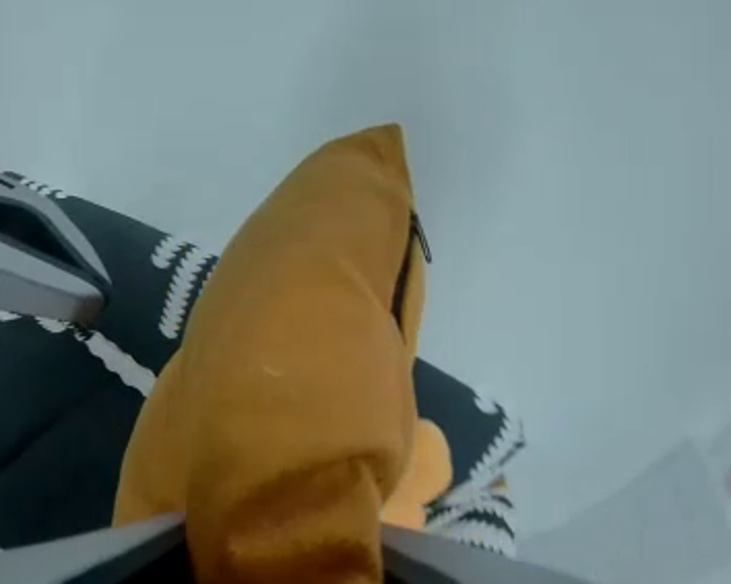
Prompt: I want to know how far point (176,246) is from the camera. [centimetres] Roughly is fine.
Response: 54

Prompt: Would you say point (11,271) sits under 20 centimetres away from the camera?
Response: yep

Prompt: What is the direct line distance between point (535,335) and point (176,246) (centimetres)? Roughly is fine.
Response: 65

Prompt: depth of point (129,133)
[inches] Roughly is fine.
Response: 20

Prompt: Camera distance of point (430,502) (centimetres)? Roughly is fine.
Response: 52

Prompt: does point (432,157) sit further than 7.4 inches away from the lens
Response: yep

